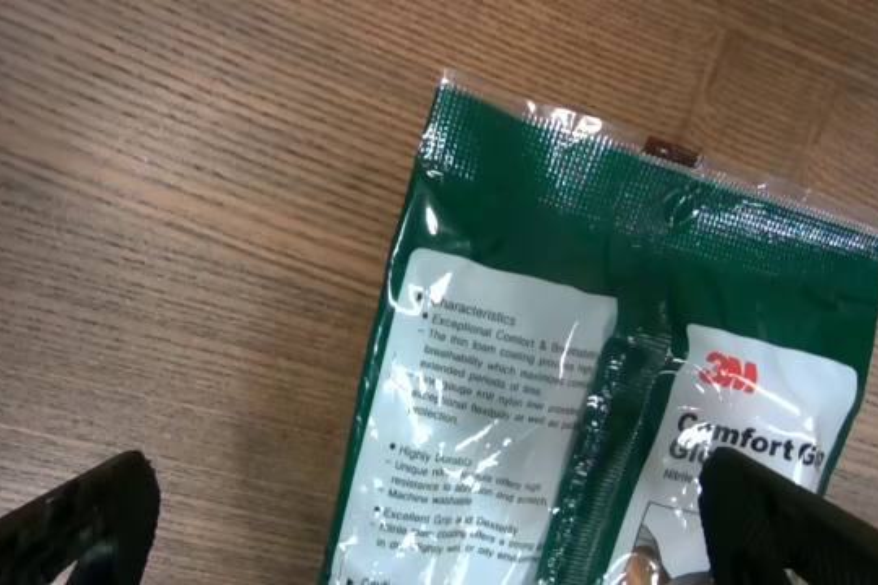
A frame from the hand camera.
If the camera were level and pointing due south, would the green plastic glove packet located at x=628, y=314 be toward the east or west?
West
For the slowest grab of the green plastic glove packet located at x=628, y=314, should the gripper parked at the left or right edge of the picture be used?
Left
